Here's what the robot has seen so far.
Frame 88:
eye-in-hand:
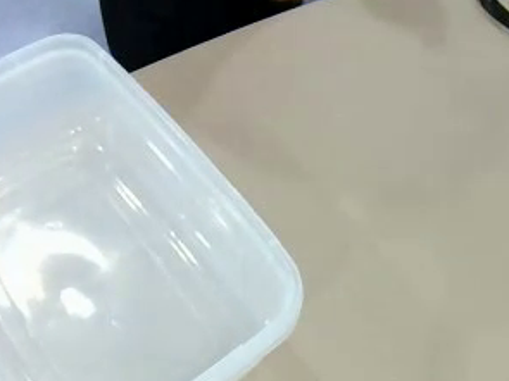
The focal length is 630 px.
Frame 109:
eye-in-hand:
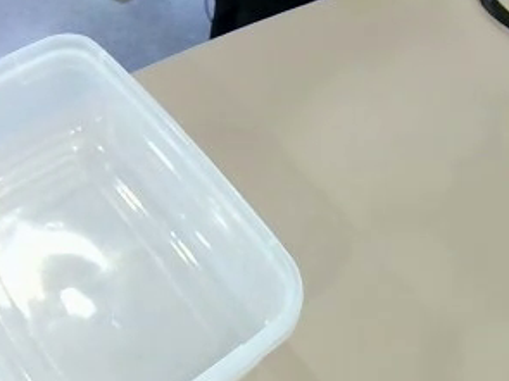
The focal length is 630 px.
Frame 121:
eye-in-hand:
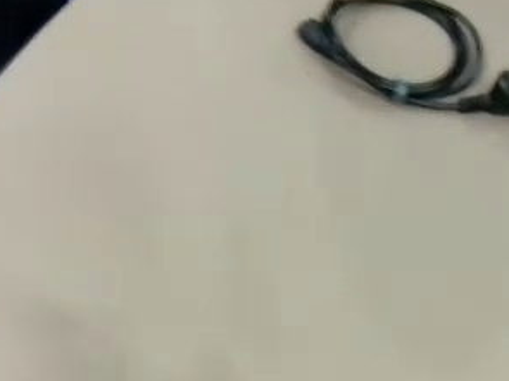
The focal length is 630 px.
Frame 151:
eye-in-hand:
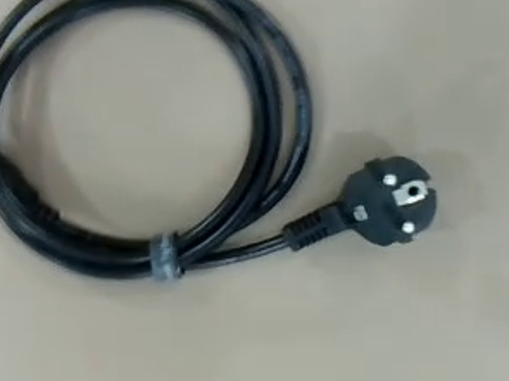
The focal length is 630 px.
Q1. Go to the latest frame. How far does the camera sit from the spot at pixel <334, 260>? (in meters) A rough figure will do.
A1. 0.28 m

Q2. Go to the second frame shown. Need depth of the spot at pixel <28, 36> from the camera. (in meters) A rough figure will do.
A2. 2.03 m

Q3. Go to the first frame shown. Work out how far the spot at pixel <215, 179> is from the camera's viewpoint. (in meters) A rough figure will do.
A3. 0.44 m

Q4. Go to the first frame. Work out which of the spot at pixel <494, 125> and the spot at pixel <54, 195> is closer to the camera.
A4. The spot at pixel <54, 195>

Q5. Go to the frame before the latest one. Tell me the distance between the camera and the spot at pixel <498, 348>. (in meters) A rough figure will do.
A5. 0.44 m

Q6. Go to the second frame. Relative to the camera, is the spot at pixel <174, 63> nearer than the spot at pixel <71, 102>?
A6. No

